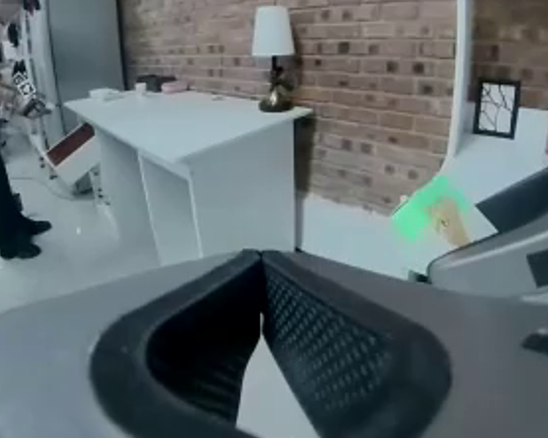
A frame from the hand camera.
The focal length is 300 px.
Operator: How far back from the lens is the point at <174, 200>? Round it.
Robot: Maybe 115cm.
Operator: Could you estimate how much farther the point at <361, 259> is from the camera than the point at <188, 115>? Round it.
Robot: About 24cm further away.
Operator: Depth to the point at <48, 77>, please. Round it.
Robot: 149cm.
